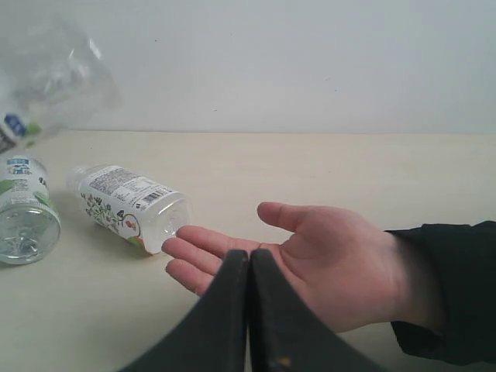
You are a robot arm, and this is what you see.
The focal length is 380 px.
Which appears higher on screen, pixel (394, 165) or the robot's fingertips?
Pixel (394, 165).
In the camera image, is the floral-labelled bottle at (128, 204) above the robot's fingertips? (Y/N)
Y.
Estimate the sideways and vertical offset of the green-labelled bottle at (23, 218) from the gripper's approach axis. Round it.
22 centimetres left; 11 centimetres down.
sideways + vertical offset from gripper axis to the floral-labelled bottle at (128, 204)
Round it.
12 centimetres left; 9 centimetres down.
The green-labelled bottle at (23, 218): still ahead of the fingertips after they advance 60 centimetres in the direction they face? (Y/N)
N.
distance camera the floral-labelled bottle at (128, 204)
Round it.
About 38 centimetres.
